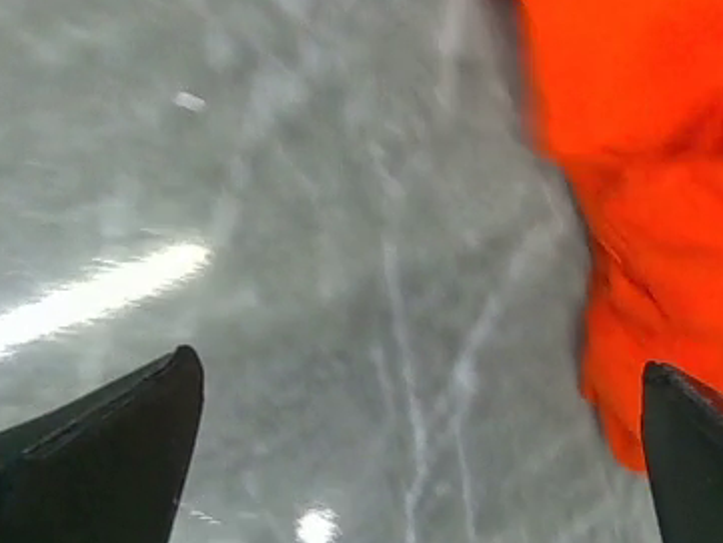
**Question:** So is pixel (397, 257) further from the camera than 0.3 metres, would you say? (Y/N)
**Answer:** Y.

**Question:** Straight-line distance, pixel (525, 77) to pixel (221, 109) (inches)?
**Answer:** 5.9 inches.

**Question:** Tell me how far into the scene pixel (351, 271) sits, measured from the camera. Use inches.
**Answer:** 14.7 inches.

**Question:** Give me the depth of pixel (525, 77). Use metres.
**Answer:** 0.390 metres.

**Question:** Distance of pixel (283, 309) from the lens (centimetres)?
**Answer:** 36.7 centimetres.

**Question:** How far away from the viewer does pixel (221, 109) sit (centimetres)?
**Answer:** 36.6 centimetres.

